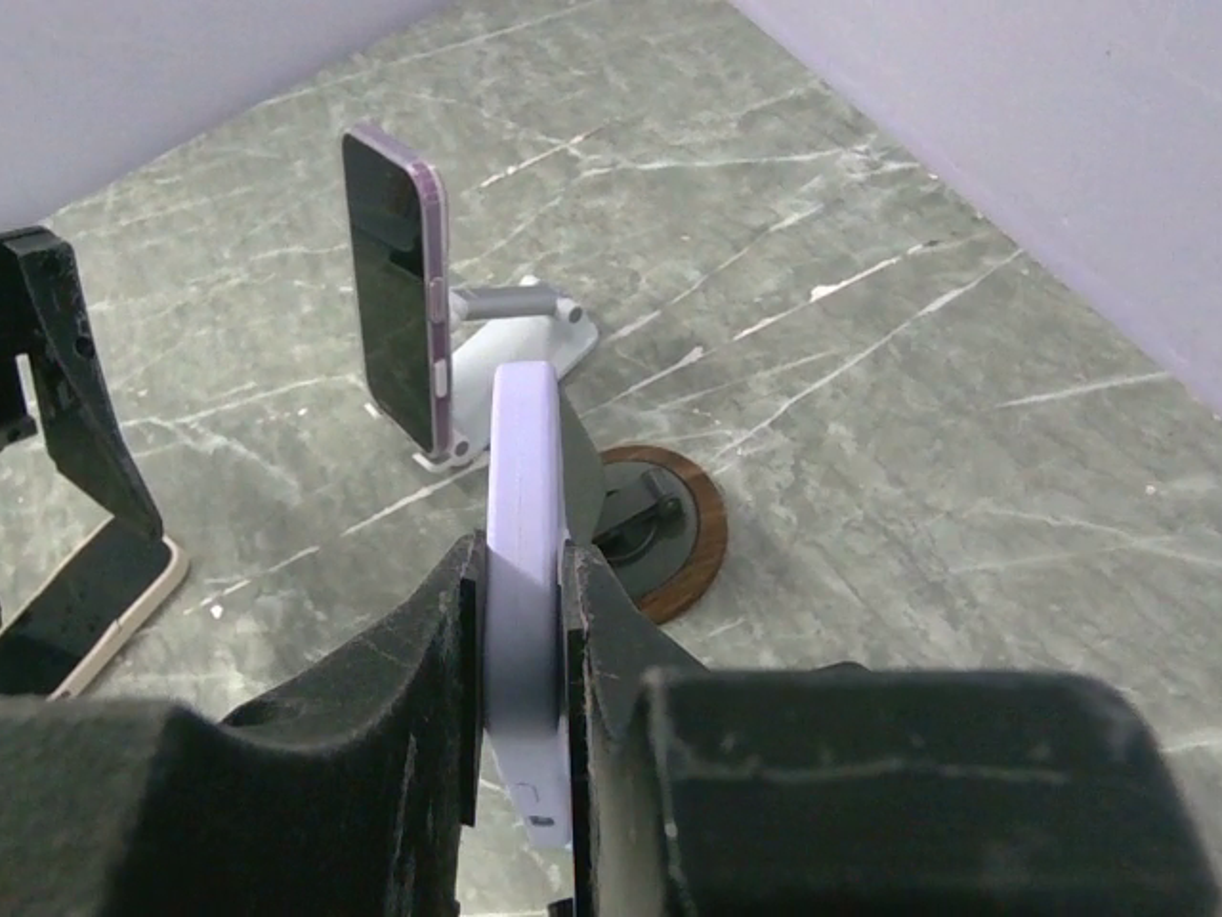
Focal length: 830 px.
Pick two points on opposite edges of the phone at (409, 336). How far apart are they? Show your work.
Real span: about 15.1 cm
Opposite edges: (389, 137), (421, 451)
Apparent span = sqrt((421 - 389)^2 + (451 - 137)^2) = 316 px
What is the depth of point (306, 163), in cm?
66.4
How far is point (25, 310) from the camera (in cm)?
31.8
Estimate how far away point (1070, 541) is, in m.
0.321
